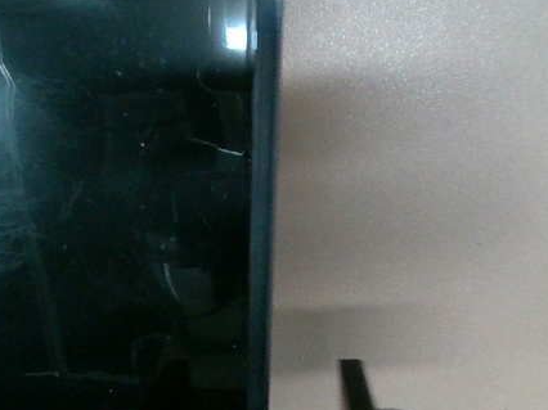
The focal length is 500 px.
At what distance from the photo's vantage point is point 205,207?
17.2 cm

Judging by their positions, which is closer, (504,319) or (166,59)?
(166,59)

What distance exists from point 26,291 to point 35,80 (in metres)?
0.08

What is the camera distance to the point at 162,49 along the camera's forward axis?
15.6cm

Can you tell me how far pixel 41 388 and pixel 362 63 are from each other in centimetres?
17.1

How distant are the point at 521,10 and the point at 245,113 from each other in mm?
97

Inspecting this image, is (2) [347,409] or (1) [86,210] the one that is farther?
(1) [86,210]

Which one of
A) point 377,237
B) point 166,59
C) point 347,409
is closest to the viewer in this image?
point 347,409

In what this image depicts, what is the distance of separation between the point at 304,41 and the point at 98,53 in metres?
0.07

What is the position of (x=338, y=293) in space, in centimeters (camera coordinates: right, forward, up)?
(2.5, 18.9, -3.4)

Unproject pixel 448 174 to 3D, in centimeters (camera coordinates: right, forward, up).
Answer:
(6.2, 17.4, 1.1)

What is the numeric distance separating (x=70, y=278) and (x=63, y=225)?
20mm

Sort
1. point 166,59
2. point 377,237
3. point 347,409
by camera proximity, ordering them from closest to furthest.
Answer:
point 347,409
point 166,59
point 377,237

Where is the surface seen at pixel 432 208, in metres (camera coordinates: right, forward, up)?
(0.058, 0.178, -0.001)

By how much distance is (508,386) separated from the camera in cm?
19.5

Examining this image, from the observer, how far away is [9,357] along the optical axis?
192 millimetres

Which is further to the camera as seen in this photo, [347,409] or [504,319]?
[504,319]

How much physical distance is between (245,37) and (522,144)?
0.10m

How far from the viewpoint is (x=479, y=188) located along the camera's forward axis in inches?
6.88

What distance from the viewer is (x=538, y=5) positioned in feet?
0.52

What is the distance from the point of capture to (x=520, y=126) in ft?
0.55

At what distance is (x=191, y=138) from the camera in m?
0.17

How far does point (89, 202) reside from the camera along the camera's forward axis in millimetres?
173
